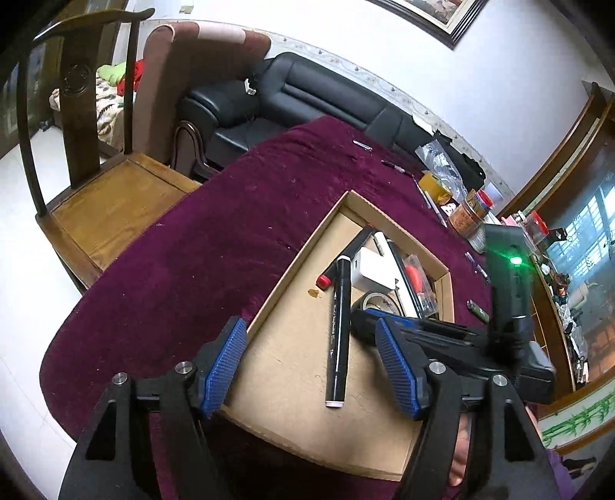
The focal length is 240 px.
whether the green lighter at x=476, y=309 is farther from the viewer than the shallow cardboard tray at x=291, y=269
yes
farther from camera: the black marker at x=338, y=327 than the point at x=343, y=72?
no
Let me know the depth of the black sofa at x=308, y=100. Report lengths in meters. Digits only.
1.219
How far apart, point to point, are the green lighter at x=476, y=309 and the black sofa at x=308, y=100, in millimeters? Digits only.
1421
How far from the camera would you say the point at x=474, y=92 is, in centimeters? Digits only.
103.1
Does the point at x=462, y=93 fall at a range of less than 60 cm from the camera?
no
